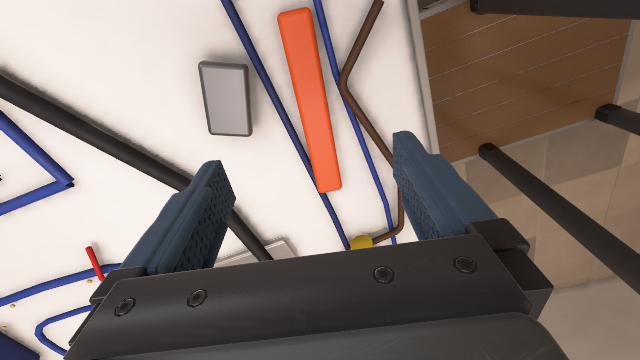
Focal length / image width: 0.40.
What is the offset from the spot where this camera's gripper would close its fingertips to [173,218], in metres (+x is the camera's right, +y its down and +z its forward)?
(-0.052, 0.022, -0.047)

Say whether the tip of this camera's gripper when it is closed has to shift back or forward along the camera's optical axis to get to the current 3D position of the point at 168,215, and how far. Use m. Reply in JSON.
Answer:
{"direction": "back", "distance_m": 0.044}

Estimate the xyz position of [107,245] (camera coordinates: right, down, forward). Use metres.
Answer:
(-0.341, 0.105, 0.429)

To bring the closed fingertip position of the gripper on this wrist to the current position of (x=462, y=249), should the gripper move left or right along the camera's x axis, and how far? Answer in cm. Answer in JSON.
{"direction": "right", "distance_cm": 3.9}

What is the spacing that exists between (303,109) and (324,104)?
0.97 inches

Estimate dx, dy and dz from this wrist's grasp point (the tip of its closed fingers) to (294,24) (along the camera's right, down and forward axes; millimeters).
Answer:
(-19, -145, 108)

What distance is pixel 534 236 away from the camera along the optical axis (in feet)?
4.97

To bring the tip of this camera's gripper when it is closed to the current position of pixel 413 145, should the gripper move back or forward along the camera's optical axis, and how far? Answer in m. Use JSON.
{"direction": "back", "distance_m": 0.027}

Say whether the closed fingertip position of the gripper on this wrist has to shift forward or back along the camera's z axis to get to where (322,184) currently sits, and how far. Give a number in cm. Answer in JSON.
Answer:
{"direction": "forward", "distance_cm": 21.2}

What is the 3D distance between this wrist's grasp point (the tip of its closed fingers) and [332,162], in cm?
19.5

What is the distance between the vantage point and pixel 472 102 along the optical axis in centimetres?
93.6

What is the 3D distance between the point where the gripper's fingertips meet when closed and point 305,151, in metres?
0.20

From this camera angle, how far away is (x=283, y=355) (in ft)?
0.16

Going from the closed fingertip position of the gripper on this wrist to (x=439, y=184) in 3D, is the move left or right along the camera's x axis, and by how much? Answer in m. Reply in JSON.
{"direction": "right", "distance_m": 0.050}

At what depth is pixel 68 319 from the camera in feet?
1.76

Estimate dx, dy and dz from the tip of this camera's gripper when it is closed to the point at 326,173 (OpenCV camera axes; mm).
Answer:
(15, -2, 202)

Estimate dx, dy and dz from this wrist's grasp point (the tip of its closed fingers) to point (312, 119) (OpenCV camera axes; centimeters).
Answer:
(-0.3, -6.4, 16.1)

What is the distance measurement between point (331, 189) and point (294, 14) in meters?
0.21

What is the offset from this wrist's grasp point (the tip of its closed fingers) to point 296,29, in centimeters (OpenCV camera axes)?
(-1.7, -14.1, 11.0)
